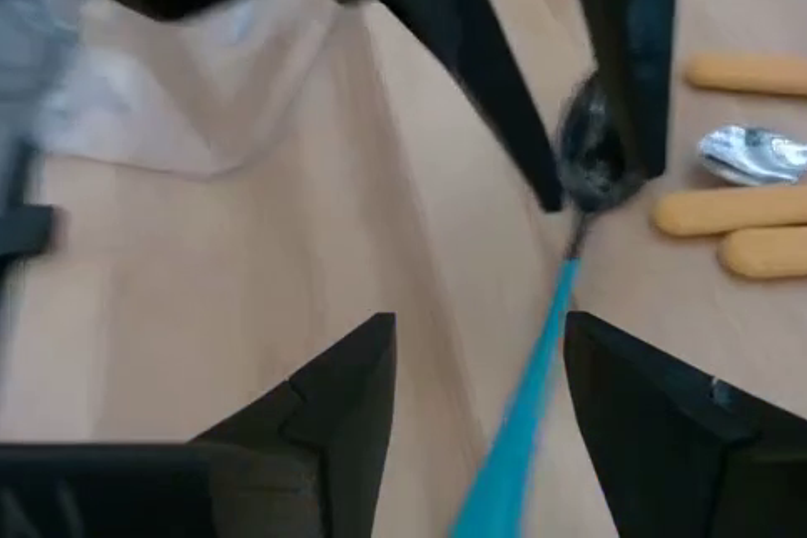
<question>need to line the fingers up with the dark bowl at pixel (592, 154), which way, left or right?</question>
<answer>Right.</answer>
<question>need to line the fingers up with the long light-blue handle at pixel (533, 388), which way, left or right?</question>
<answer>Right.</answer>
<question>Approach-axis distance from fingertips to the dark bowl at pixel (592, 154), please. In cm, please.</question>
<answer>~11.3 cm.</answer>
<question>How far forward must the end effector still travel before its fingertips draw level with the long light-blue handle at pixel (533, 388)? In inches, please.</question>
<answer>~2.2 in.</answer>
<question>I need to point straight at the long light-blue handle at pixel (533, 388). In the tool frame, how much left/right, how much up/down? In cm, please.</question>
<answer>2.5 cm right, 5.5 cm down.</answer>
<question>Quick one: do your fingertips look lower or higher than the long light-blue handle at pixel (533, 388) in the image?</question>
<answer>Higher.</answer>
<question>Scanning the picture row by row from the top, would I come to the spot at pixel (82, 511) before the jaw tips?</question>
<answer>No.</answer>
